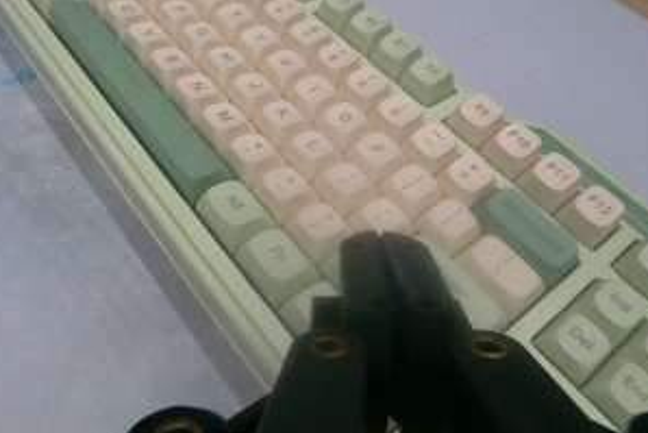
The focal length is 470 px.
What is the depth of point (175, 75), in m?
0.180
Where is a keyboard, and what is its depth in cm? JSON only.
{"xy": [285, 129], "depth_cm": 17.2}
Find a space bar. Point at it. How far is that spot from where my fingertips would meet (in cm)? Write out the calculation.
Where the fingertips would meet: at (377, 286), depth ≈ 11.2 cm
Space bar: at (190, 162), depth ≈ 15.8 cm
Ahead = object depth - fingertip depth = 15.8 - 11.2 = 4.6 cm
Right of the fingertips ≈ -5.9 cm
Down from the fingertips ≈ -3.9 cm
Distance = sqrt(ahead^2 + right^2 + down^2) = sqrt(4.6^2 + (-5.9)^2 + (-3.9)^2) = 8.4 cm
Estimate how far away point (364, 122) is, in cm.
17.8
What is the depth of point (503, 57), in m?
0.282
